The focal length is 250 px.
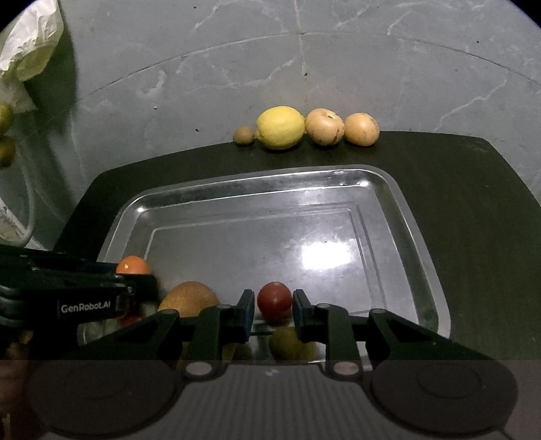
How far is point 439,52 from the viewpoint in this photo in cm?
21.1

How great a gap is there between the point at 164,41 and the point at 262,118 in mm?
163

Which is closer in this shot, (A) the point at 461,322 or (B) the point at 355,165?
(A) the point at 461,322

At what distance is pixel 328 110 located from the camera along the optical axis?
0.280 m

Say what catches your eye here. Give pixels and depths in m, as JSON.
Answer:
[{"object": "small red fruit", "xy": [275, 300], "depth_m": 0.154}]

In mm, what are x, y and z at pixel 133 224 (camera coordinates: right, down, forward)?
(-161, -15, 254)

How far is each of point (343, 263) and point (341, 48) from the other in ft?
0.816

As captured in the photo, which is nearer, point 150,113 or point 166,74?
point 166,74

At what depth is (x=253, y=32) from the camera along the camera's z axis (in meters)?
0.218

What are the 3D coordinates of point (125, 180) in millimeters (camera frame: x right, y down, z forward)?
(-219, -85, 317)

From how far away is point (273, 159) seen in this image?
29.9cm

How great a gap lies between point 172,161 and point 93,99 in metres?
0.166

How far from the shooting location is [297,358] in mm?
146

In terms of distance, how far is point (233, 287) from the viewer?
0.670 feet

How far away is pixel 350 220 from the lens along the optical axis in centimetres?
23.2

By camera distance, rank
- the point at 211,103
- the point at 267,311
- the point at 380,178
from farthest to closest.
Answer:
the point at 211,103, the point at 380,178, the point at 267,311

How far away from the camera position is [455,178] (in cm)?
25.5

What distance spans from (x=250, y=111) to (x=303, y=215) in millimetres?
170
